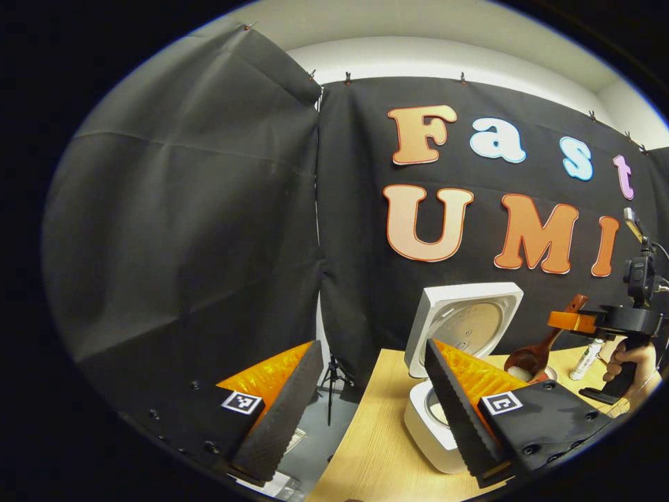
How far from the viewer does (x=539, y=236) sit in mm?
554

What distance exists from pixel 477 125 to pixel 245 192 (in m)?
0.873

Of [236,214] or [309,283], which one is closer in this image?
[236,214]

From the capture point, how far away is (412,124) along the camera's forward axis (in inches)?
28.26

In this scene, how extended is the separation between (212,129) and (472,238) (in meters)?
0.897

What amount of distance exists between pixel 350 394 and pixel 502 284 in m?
1.159

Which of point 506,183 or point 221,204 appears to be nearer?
point 221,204

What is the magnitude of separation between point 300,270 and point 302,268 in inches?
0.73

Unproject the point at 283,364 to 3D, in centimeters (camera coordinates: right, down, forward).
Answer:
(-3.2, 7.4, 11.2)

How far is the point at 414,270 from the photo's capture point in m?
0.819

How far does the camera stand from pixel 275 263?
0.695 meters

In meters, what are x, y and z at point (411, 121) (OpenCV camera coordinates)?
(0.284, -0.597, 0.719)

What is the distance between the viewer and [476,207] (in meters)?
0.661

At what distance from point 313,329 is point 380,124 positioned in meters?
1.044

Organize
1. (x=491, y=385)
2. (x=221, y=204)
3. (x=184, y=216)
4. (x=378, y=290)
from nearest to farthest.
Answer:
(x=491, y=385), (x=184, y=216), (x=221, y=204), (x=378, y=290)

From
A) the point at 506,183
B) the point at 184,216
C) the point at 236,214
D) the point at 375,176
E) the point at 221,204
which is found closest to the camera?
the point at 184,216

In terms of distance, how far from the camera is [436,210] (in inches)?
28.84

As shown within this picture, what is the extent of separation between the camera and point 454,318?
0.322m

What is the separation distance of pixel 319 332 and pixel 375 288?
0.368 meters

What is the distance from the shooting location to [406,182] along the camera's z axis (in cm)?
77.2

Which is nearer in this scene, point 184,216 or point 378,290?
point 184,216

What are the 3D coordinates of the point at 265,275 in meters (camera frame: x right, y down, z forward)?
(-0.211, 0.081, 0.654)

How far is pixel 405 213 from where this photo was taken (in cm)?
79.0
